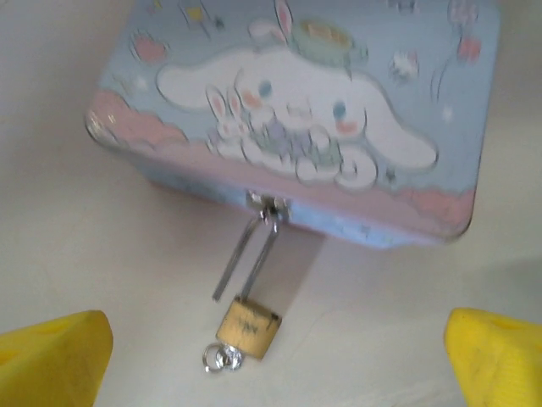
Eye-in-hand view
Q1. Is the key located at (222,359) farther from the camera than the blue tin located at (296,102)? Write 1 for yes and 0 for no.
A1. 1

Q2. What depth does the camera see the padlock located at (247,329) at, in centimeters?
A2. Approximately 18.5 centimeters.

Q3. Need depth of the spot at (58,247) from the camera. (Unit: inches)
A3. Approximately 8.0 inches.

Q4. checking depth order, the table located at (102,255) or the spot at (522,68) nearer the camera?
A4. The table located at (102,255).

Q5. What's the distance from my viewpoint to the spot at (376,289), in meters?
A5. Approximately 0.208 meters.

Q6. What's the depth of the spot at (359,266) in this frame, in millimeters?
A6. Approximately 211 millimeters.

